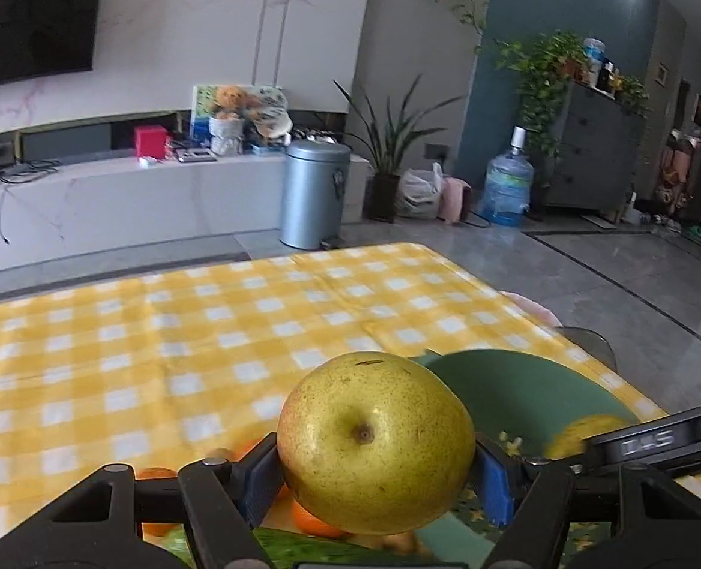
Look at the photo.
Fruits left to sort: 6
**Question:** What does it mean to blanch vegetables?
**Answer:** Boil them briefly, then cool them quickly in ice water.

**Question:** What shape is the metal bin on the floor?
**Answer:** Cylindrical

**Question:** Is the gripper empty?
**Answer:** No, it's holding a fruit.

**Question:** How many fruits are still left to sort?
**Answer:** There are 6 fruits left to sort.

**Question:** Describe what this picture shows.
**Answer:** A black gripper holds a round yellow-green fruit over a table with a checked cloth and a green bowl, with a living area behind it.

**Question:** What is the distance between the camera and the grey bin at (315,195)? Tell me briefly.
**Answer:** Approximately 164.6 centimeters.

